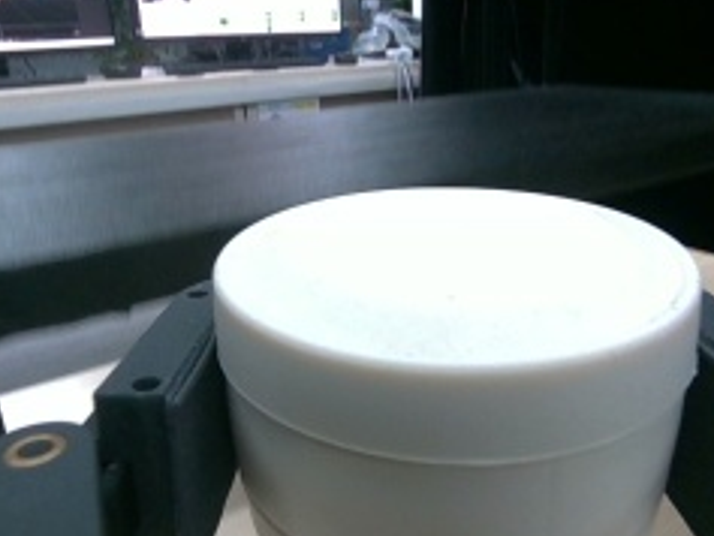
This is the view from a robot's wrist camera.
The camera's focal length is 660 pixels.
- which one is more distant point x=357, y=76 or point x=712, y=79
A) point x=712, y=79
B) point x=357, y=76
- B)
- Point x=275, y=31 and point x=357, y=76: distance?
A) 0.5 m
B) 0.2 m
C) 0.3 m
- C)
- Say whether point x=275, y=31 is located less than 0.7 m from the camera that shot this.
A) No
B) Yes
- A)
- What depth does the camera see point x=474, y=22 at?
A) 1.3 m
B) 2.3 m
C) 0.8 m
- A)
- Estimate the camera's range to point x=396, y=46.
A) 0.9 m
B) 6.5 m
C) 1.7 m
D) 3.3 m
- C)
